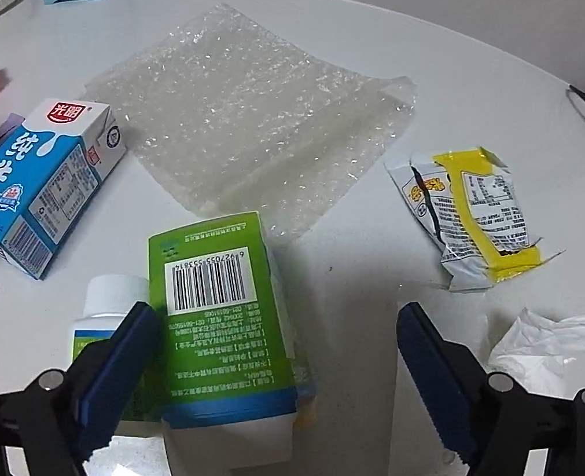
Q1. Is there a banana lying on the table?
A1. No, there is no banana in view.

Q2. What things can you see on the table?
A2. Green-labelled packages, a blue and white carton, bubble wrap, a yellow wrapper, crumpled white tissue

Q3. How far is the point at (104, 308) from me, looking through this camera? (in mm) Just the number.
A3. 128

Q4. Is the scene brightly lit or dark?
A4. Fairly brightly lit

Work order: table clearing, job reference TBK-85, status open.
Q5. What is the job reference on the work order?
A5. The job reference is TBK-85.

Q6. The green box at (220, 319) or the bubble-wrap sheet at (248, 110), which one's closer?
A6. green box

